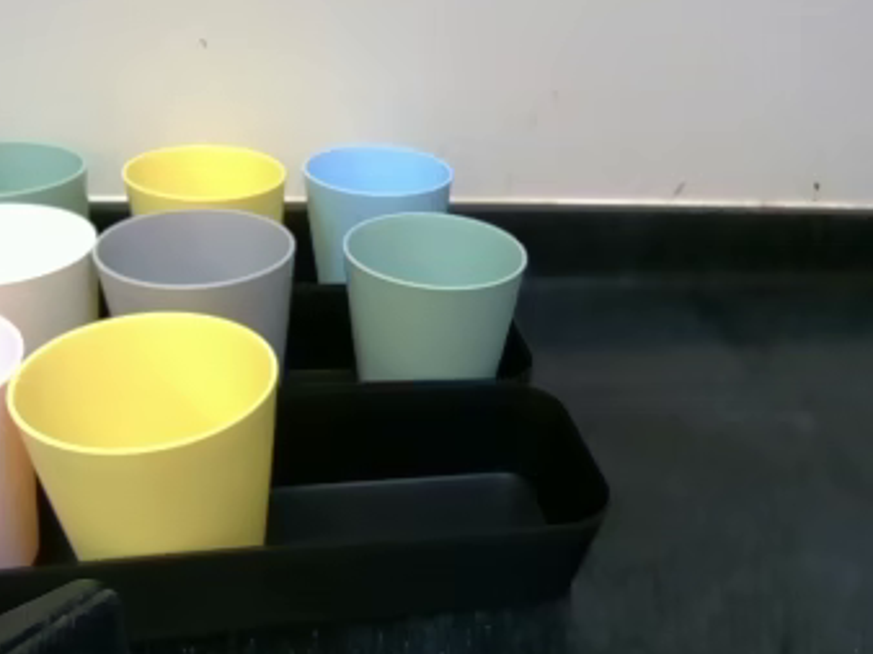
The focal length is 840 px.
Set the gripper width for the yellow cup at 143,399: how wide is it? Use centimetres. Maybe 6.5 centimetres.
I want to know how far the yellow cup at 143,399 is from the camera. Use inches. Somewhere near 11.1 inches.
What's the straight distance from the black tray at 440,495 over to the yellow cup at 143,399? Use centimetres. About 12.0 centimetres, straight-line.
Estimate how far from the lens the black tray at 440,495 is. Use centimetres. 34.0 centimetres.
